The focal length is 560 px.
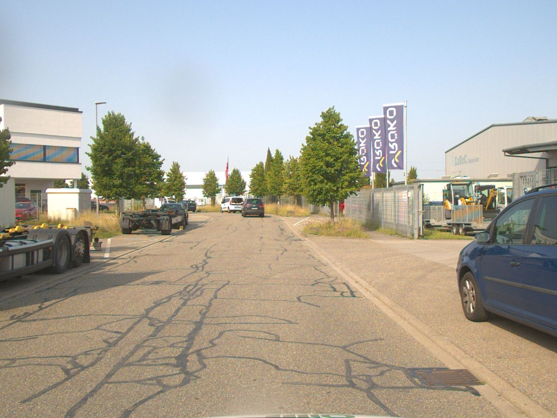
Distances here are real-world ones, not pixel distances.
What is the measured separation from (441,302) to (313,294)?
7.54 ft

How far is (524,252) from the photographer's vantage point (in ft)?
19.7

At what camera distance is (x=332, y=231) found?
25.4 metres

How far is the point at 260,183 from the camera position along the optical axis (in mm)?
67931

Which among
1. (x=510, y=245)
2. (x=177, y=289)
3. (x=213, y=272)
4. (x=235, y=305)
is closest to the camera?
(x=510, y=245)

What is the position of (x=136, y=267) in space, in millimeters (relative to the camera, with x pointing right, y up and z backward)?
(-3677, -1451, -14602)

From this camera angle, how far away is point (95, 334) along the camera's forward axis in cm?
686

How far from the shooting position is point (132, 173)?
31455mm

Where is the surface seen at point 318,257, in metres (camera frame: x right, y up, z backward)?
(1.20, -1.38, -16.91)

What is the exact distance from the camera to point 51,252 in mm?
12684

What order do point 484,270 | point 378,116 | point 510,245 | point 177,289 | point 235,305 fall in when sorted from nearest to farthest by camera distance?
point 510,245 < point 484,270 < point 235,305 < point 177,289 < point 378,116

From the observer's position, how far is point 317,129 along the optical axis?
1062 inches

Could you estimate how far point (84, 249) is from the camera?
15.0m

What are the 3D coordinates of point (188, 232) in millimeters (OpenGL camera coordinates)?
(-4934, -1214, -30752)

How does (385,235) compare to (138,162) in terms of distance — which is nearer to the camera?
(385,235)

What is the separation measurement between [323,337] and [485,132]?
218ft

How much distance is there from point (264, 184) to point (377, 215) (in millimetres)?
39199

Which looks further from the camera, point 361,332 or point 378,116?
point 378,116

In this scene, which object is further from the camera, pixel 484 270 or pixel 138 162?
pixel 138 162

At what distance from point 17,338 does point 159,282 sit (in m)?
4.71

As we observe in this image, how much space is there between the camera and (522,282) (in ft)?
19.4

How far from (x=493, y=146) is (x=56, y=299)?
6307cm

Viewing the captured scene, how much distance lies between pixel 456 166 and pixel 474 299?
7331 cm
